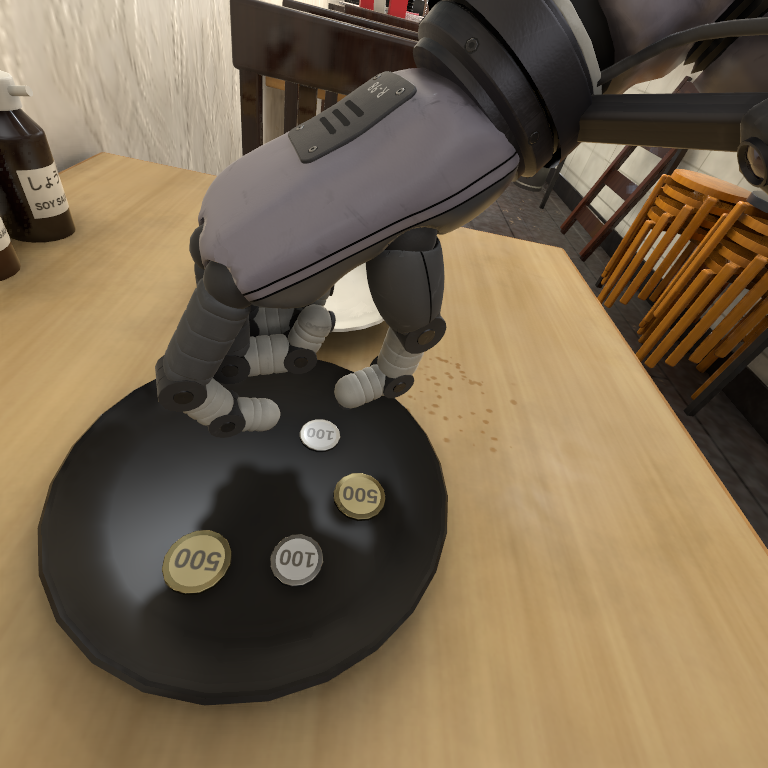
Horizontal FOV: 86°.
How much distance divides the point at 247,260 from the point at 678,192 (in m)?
2.072

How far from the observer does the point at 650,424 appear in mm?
311

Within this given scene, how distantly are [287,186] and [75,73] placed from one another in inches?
20.86

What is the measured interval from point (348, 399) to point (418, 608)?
0.099 meters

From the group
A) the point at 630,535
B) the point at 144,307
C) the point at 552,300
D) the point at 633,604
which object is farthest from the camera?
the point at 552,300

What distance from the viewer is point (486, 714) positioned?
0.159 metres

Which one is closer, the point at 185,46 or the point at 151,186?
the point at 151,186

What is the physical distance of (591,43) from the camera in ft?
0.358

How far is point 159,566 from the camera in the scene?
0.165 metres

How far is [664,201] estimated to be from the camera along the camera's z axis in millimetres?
1695

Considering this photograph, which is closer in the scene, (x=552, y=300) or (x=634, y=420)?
(x=634, y=420)

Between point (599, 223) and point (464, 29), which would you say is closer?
point (464, 29)

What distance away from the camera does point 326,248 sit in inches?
4.69

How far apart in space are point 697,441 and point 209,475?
5.623ft

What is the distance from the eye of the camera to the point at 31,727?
13.3 cm

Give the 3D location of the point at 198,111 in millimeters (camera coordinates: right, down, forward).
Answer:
(-346, -508, 759)

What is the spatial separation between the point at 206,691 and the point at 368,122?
18.5 centimetres

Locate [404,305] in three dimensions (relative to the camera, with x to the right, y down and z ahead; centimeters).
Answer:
(0.7, -2.7, 14.2)

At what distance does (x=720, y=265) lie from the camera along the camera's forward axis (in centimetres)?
138.6

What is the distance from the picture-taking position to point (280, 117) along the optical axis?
138.5 cm

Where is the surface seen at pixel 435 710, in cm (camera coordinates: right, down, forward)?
(2.0, 12.6, 15.7)

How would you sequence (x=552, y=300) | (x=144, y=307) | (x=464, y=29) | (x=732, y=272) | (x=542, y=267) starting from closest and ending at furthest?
(x=464, y=29) < (x=144, y=307) < (x=552, y=300) < (x=542, y=267) < (x=732, y=272)

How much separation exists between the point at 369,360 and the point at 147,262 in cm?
20.6
